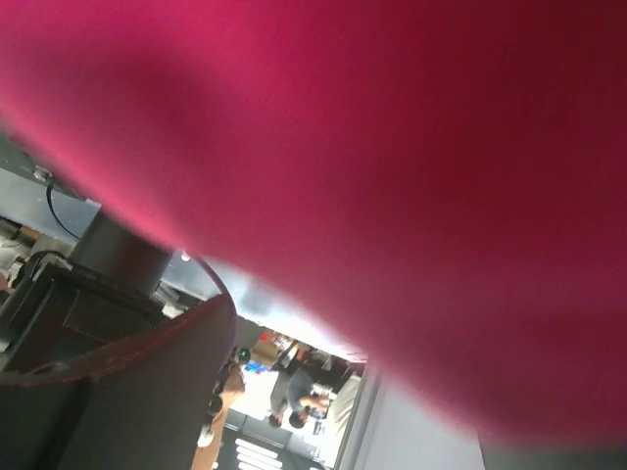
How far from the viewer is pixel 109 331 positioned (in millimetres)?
240

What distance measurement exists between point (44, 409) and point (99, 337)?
199 mm

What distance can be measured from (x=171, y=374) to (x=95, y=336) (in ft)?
0.54

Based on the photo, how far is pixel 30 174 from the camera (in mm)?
317

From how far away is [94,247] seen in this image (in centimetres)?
24.8

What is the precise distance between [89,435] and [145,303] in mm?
202

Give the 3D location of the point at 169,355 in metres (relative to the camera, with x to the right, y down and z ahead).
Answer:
(-0.045, 0.033, 0.106)

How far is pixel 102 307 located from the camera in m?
0.24

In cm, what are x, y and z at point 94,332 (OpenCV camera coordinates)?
(-14.9, 5.8, 23.3)

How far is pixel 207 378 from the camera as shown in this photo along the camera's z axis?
0.13m

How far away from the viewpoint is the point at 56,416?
0.219 feet

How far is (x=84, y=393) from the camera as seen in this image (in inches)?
2.88

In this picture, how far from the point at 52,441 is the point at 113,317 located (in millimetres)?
198

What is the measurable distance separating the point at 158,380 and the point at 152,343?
0.42 inches

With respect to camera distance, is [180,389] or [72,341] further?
[72,341]

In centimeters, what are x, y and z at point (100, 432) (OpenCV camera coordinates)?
(-5.0, 4.2, 8.0)

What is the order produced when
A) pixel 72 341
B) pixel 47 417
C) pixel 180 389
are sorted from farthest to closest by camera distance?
pixel 72 341
pixel 180 389
pixel 47 417

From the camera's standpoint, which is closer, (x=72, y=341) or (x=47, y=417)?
(x=47, y=417)

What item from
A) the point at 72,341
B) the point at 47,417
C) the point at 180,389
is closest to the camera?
the point at 47,417

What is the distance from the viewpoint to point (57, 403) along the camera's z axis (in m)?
0.07

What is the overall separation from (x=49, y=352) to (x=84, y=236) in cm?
8.2

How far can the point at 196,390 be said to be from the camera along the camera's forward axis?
125mm
